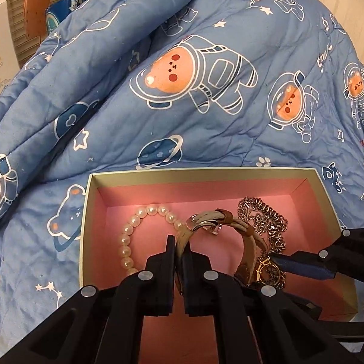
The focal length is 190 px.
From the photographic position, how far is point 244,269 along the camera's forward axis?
113 mm

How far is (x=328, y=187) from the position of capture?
19.8 cm

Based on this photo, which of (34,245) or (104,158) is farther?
(104,158)

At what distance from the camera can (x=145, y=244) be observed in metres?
0.137

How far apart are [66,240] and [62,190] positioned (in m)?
0.049

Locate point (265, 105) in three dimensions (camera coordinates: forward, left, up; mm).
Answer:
(175, -91, 85)

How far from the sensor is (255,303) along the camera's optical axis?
0.202 feet

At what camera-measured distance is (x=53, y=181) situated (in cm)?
15.3

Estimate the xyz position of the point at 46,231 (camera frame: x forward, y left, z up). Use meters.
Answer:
(0.123, 0.116, -0.041)

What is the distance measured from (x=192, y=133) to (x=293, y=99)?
0.137 meters

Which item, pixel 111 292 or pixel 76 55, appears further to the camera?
pixel 76 55

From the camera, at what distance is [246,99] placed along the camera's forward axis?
0.529ft

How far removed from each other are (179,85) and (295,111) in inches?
5.89

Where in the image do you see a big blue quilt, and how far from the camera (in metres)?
[209, 115], 0.165 metres

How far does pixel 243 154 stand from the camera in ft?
0.659

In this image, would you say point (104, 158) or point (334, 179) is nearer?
point (104, 158)

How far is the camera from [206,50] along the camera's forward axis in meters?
0.127

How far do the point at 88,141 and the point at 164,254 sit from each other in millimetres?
119
